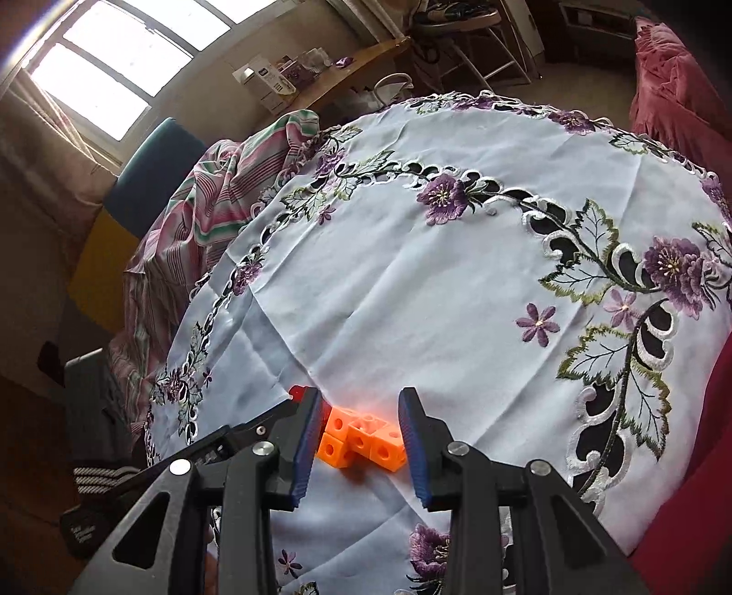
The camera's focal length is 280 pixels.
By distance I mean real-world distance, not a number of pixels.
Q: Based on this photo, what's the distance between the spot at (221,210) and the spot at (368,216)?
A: around 302 mm
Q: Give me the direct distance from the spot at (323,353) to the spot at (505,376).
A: around 148 mm
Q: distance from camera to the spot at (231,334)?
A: around 337 mm
